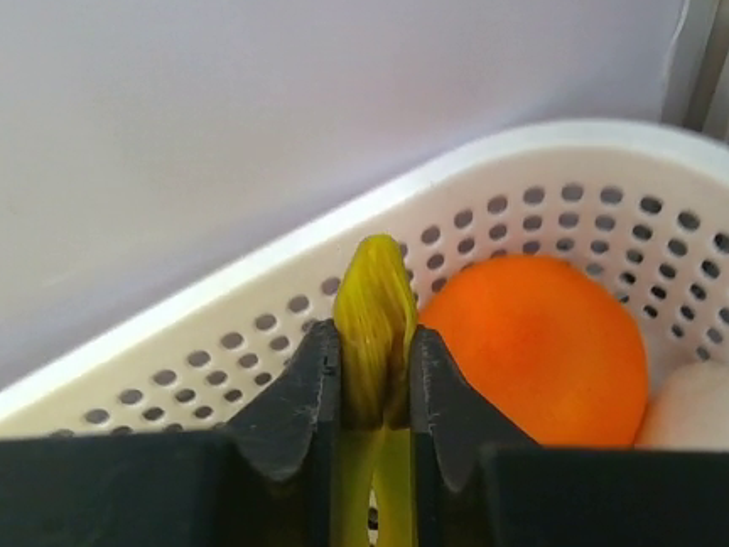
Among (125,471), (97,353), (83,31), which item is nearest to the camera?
(125,471)

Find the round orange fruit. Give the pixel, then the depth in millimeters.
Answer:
(542, 353), 186 millimeters

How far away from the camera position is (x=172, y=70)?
0.154m

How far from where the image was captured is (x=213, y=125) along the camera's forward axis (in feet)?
0.563

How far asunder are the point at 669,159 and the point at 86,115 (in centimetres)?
15.3

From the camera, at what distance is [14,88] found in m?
0.146

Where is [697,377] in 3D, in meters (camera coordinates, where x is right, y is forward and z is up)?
(0.101, 0.195, -0.031)

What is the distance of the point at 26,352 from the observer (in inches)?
8.84

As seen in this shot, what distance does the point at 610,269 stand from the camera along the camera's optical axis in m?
0.219

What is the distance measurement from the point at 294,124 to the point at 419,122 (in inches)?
1.49

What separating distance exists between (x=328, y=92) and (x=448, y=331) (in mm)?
79

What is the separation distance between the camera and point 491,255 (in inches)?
8.55

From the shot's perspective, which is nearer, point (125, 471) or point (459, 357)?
point (125, 471)

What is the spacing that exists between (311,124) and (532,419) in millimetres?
102

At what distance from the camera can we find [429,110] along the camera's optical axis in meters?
0.191

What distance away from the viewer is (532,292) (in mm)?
196

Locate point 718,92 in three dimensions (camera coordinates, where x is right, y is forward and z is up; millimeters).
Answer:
(104, 189, 54)
